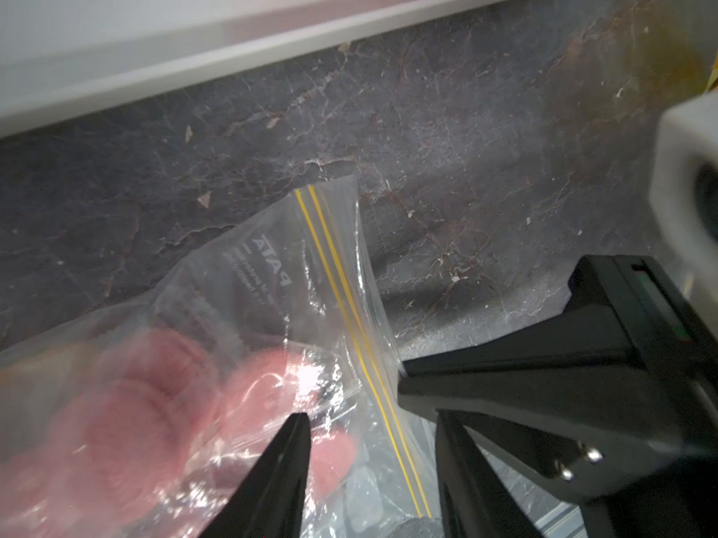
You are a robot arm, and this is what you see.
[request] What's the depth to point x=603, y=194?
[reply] 21.3 centimetres.
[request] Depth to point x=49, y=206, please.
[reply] 11.0 centimetres.
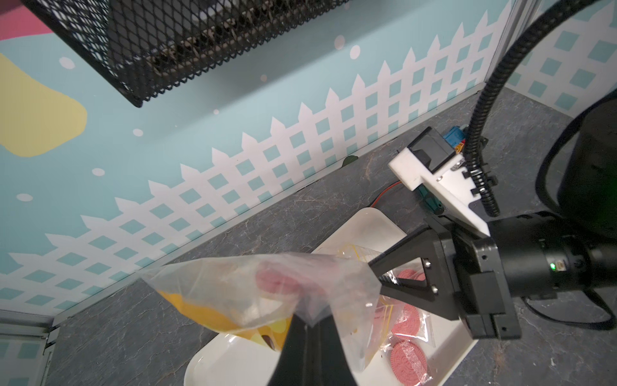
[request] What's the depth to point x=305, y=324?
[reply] 7.4 centimetres.
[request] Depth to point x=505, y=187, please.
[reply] 38.9 centimetres.
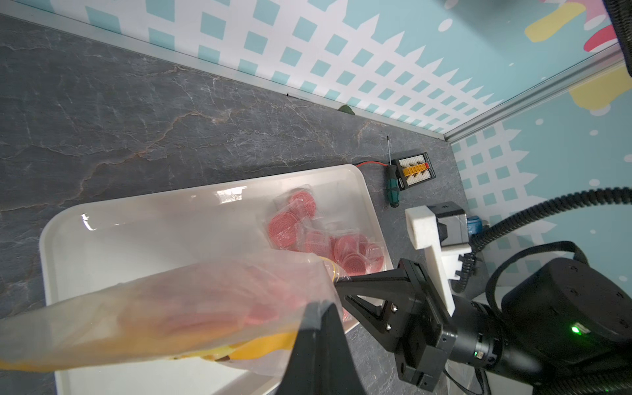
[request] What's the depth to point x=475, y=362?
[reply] 20.5 centimetres.
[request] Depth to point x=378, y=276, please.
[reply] 23.5 centimetres.
